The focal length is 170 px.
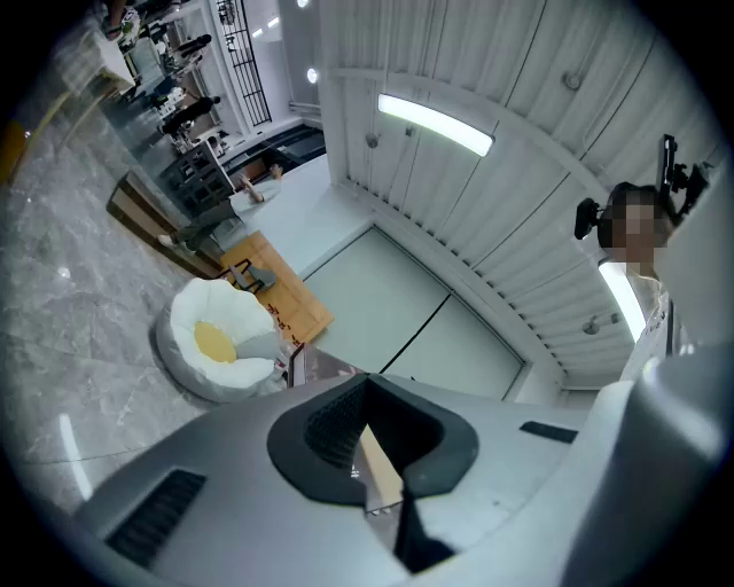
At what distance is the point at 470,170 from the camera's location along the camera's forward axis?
1.381 m

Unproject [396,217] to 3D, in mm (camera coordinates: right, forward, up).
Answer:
(485, 2612, 1182)

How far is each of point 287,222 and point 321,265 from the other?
986 millimetres

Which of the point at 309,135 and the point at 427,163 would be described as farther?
the point at 309,135

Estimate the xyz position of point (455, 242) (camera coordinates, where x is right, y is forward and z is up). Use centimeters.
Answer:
(126.6, 222.8, 68.8)

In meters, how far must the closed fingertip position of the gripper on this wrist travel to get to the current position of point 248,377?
1.146

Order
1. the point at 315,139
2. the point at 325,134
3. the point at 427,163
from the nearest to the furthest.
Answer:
the point at 427,163
the point at 325,134
the point at 315,139

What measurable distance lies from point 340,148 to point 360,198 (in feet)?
3.022

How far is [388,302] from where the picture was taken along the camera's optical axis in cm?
242.5

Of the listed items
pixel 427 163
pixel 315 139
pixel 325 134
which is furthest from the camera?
pixel 315 139

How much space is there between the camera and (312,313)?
2097 mm

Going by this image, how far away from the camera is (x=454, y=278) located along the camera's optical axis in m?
2.326

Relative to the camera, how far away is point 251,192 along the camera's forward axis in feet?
5.144

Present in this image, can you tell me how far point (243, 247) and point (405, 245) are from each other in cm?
257.8

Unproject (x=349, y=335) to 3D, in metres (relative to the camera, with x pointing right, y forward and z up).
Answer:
(-0.219, 2.246, -0.585)

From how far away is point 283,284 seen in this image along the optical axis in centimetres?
220.3

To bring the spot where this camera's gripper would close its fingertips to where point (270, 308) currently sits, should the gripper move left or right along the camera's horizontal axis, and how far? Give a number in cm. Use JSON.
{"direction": "left", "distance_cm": 112.4}

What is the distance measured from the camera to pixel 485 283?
223.3cm

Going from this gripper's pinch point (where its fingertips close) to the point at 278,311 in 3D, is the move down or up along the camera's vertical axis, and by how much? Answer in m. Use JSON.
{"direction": "down", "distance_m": 0.194}

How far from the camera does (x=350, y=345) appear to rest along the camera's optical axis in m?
2.199

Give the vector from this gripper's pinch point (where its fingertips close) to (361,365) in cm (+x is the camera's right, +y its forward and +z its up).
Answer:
(-5.8, 200.5, -89.4)

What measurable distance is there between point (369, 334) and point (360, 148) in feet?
8.993

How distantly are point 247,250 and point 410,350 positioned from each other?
9.193ft

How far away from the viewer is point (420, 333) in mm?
2275

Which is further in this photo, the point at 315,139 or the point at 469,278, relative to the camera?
the point at 315,139

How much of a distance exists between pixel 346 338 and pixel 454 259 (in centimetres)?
190.6

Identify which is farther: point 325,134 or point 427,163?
point 325,134
